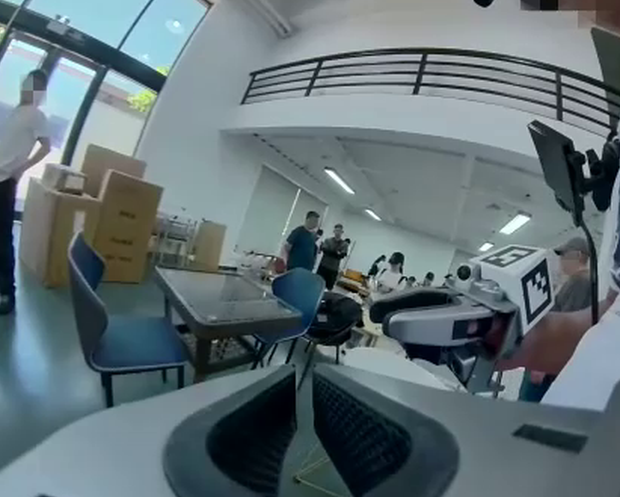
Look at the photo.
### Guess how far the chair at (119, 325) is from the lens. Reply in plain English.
84cm from the camera.

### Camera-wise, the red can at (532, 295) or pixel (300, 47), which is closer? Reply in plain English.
The camera can't see the red can from here.

